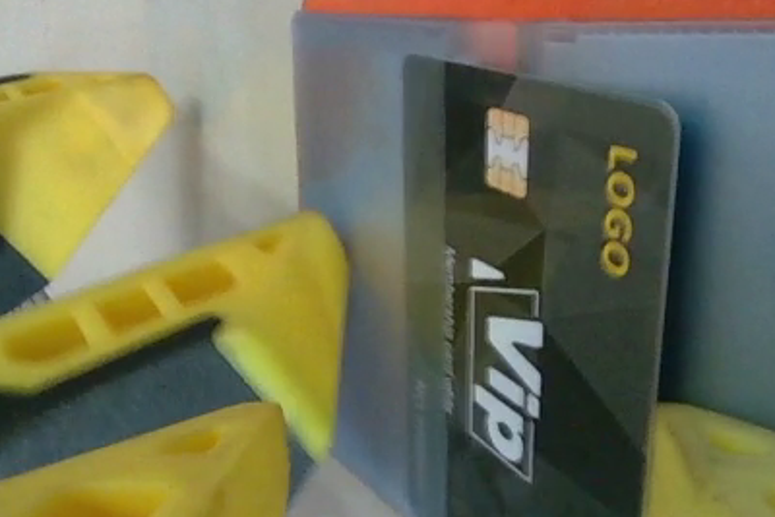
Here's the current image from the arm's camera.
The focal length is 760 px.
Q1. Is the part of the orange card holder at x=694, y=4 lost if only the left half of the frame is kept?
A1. yes

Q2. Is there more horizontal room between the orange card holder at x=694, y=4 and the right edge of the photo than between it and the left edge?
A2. no

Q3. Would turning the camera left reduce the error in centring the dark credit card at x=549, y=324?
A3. no

